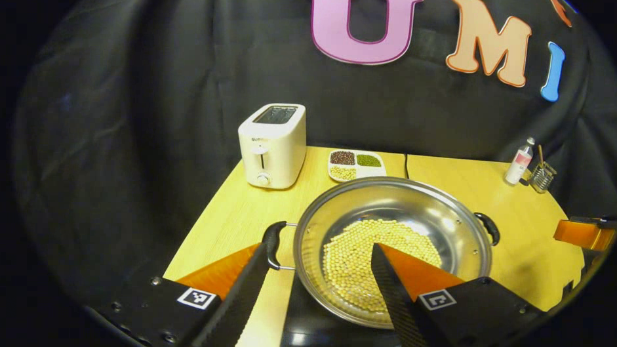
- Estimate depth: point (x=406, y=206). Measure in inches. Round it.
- The camera is 13 inches from point (x=406, y=206).
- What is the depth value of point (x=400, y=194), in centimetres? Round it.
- Its depth is about 32 centimetres.
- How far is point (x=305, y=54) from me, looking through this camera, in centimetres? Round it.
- Roughly 50 centimetres.
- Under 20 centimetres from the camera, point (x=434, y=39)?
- no
